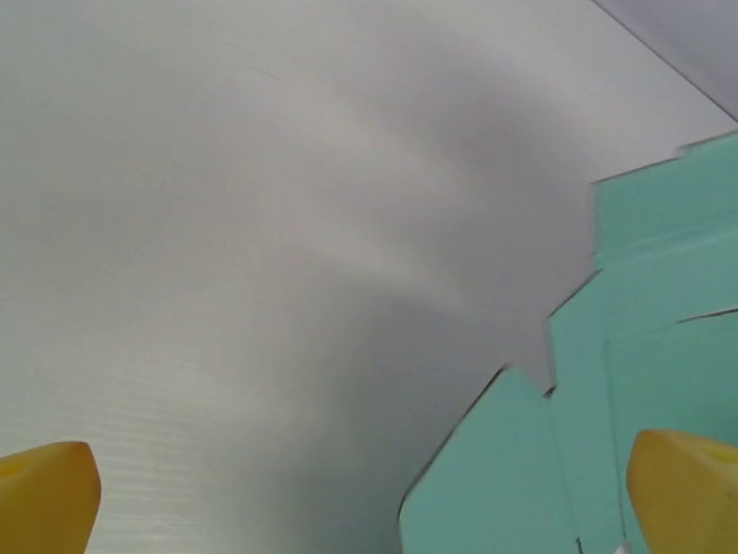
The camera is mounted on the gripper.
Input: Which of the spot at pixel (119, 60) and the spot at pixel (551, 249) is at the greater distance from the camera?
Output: spot at pixel (551, 249)
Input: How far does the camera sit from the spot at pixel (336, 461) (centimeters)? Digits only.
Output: 26.9
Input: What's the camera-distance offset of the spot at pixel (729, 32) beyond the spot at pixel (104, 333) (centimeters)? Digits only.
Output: 38.3
